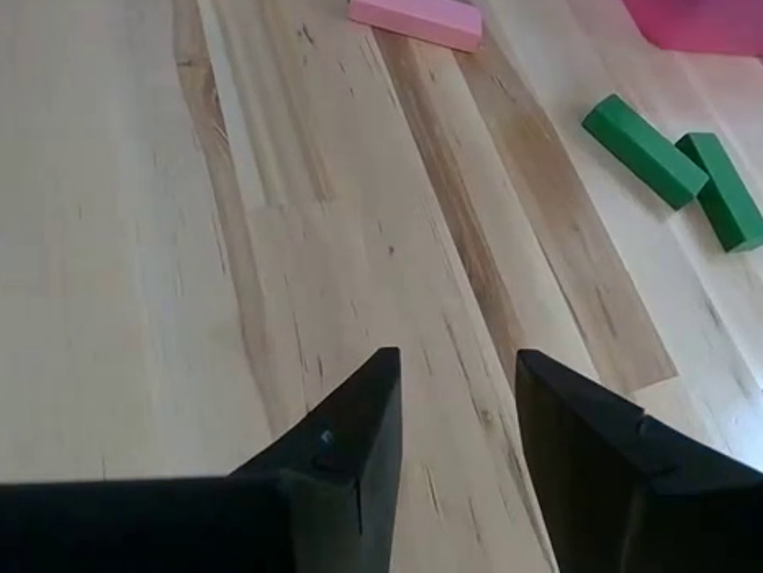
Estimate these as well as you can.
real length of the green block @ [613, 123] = 7 cm
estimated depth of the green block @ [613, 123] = 30 cm
